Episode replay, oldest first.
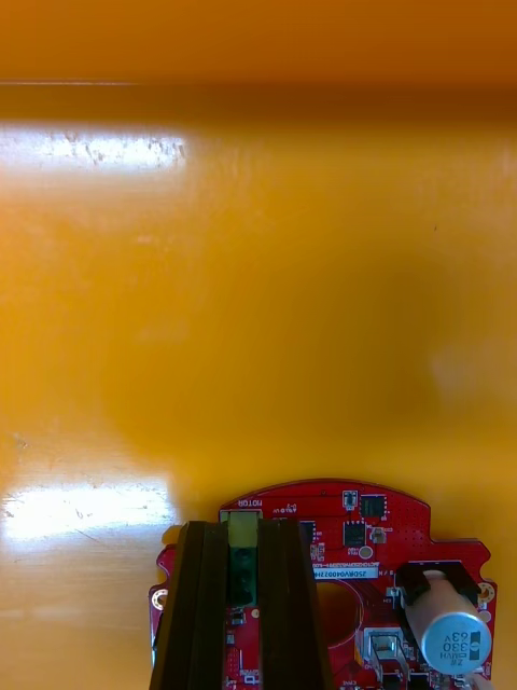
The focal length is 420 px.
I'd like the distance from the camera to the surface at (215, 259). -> approximately 9.4 centimetres
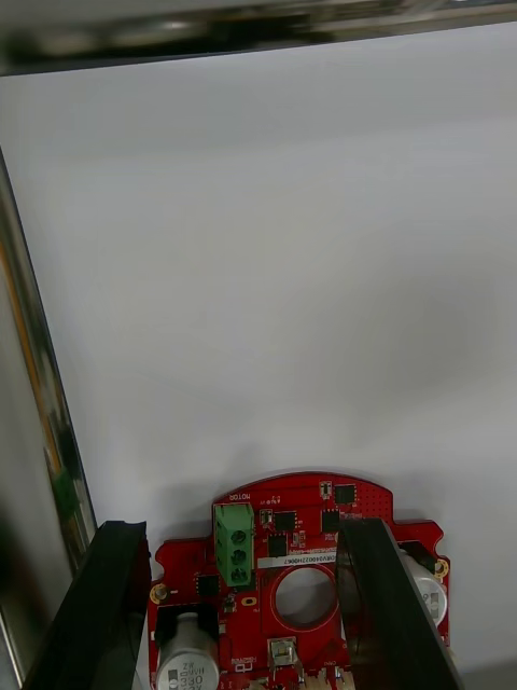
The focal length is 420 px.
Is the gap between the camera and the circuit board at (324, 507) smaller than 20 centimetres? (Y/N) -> Y
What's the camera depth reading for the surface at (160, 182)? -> approximately 10.6 centimetres
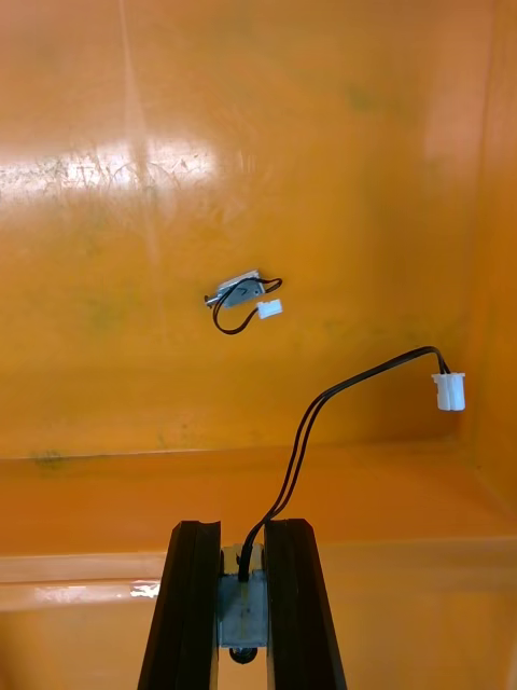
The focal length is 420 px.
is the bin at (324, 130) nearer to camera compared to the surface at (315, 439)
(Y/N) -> Y
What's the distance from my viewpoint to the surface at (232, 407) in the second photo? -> approximately 11.8 centimetres
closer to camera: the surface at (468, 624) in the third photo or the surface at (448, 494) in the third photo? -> the surface at (448, 494) in the third photo
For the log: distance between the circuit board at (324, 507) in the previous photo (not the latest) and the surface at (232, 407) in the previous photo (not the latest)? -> approximately 4.1 centimetres
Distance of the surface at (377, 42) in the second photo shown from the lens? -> approximately 10.6 centimetres
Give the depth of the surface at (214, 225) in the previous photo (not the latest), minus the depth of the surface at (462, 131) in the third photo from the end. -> 2.1 centimetres
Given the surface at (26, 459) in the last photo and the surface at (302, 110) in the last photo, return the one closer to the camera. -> the surface at (302, 110) in the last photo
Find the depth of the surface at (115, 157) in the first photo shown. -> approximately 8.9 centimetres
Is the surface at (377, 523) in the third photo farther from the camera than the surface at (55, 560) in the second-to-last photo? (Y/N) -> Y
